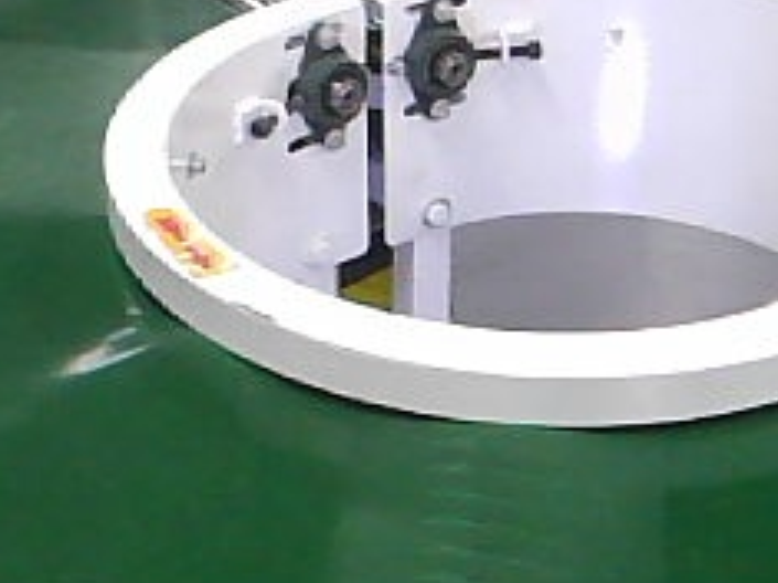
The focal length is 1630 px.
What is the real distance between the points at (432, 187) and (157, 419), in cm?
56.6
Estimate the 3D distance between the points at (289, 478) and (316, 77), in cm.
48.9
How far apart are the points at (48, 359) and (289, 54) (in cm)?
39.4
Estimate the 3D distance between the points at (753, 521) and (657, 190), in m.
0.64
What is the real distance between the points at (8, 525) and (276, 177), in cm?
51.9
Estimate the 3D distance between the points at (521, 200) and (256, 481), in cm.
64.6
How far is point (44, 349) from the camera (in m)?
0.94
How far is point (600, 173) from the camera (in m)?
1.42
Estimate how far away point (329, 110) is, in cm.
126.1
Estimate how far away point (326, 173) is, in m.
1.32
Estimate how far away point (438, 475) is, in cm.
82.4
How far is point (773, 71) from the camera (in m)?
1.32
